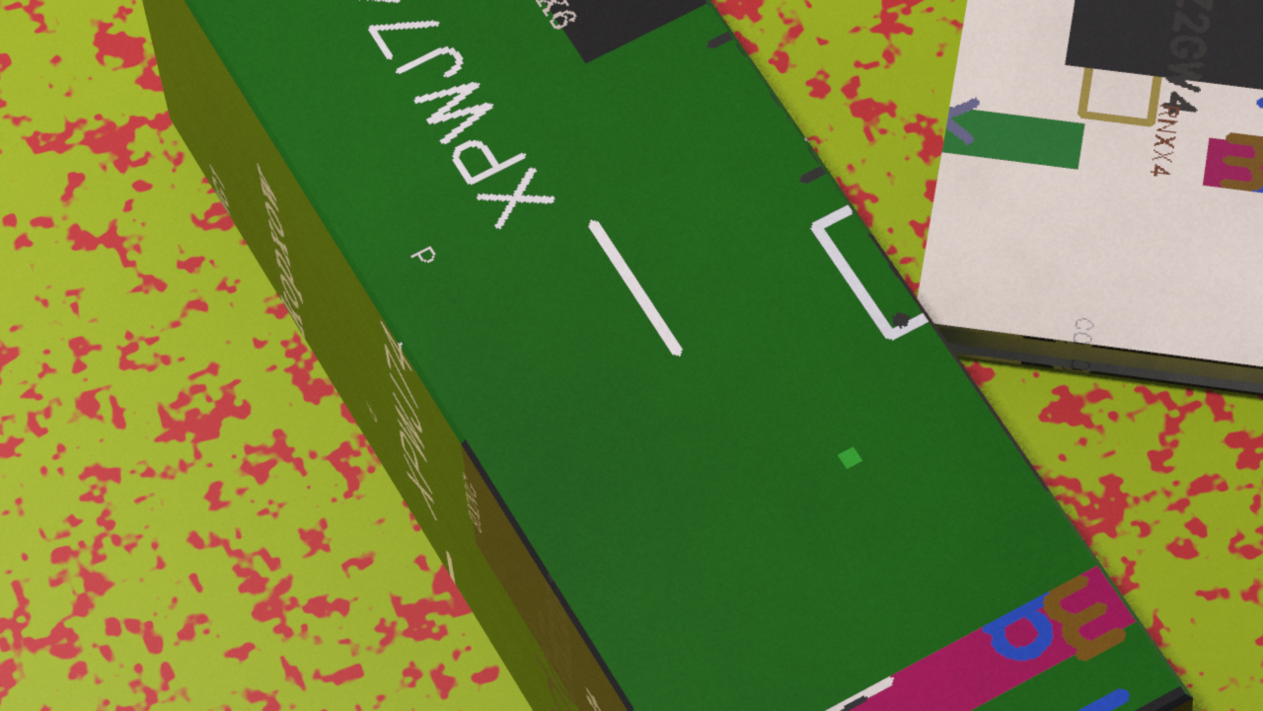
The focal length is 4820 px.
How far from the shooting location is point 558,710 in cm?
72.0

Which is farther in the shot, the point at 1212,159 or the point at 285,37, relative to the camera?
the point at 1212,159

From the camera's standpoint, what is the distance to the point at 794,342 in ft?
2.282

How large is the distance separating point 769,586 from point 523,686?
74mm

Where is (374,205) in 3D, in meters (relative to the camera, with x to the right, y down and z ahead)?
(-0.038, -0.022, 0.710)

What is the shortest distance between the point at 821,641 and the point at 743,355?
47 mm

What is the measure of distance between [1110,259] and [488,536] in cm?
12.2

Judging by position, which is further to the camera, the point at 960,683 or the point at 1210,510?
the point at 1210,510

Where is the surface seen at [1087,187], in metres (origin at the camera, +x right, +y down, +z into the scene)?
(0.073, -0.027, 0.773)

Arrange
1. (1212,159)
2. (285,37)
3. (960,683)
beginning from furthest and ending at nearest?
(1212,159)
(285,37)
(960,683)

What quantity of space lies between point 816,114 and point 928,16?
2.7cm

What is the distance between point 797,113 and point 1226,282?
0.079 m

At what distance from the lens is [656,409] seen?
0.691 meters

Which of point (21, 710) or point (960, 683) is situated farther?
point (21, 710)

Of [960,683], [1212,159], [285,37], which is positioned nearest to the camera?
[960,683]

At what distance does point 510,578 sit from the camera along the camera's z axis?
2.312 ft

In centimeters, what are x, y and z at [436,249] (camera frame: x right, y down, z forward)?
(-2.9, -1.6, 70.6)

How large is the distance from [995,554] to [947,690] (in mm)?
22

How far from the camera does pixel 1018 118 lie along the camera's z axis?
0.780 m

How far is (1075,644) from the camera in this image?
0.670 m

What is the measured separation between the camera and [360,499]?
2.498 feet

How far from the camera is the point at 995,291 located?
2.507ft

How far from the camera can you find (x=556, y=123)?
71.5 cm
